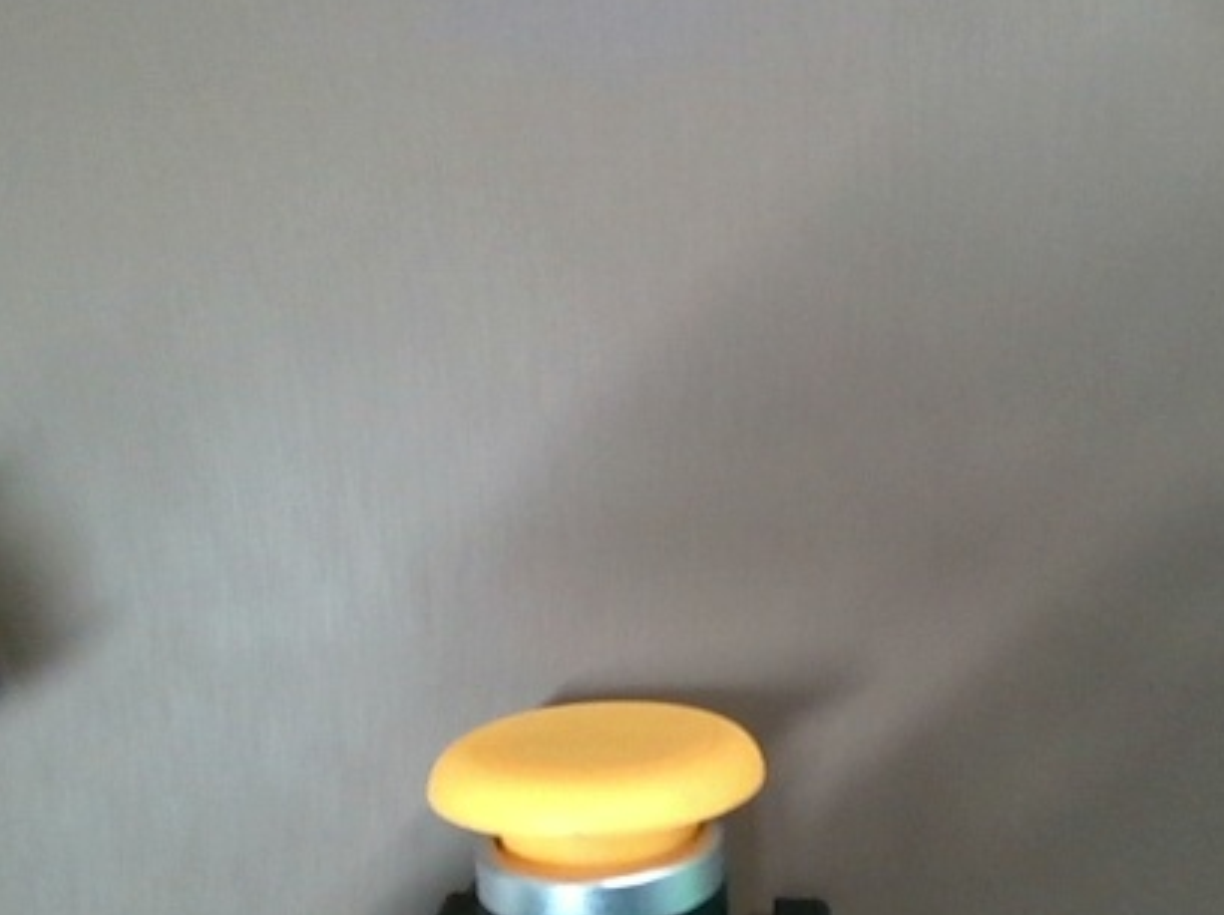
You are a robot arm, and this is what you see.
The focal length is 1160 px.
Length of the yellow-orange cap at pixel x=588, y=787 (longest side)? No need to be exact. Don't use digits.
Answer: thirty-six millimetres
